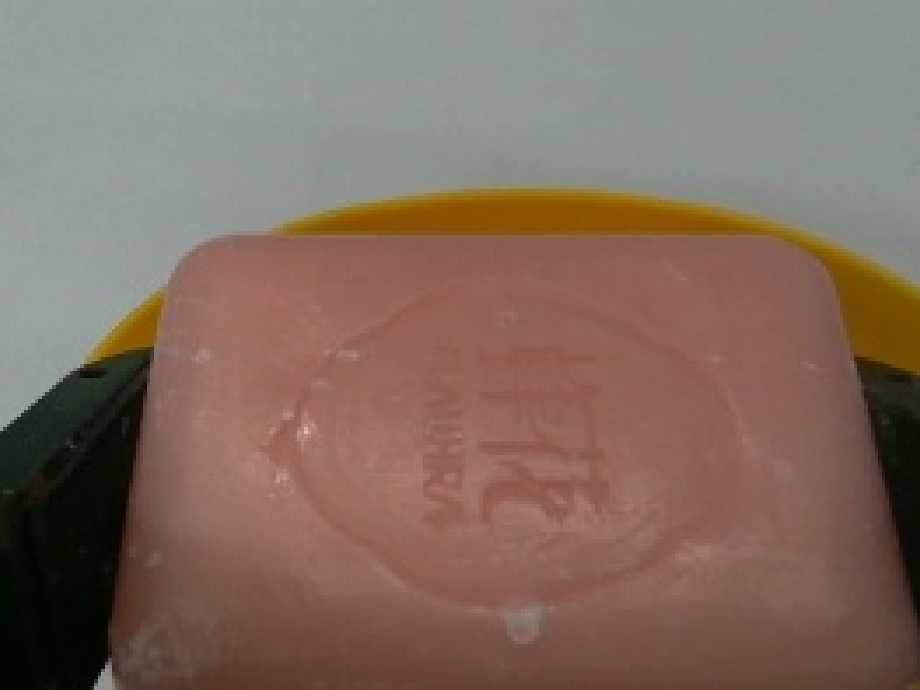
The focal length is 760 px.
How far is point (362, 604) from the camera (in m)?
0.069
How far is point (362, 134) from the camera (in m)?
0.184
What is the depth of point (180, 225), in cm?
18.2
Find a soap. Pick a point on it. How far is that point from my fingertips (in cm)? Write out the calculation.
Where the fingertips would meet: at (478, 404), depth ≈ 11.2 cm
Soap: at (508, 506), depth ≈ 7.2 cm
Ahead = object depth − fingertip depth = 7.2 − 11.2 = -4.0 cm
Right of the fingertips ≈ 0.0 cm
Down from the fingertips ≈ 0.7 cm
Total distance = √(ahead² + right² + down²) = √((-4.0)² + 0.0² + 0.7²) = 4.1 cm
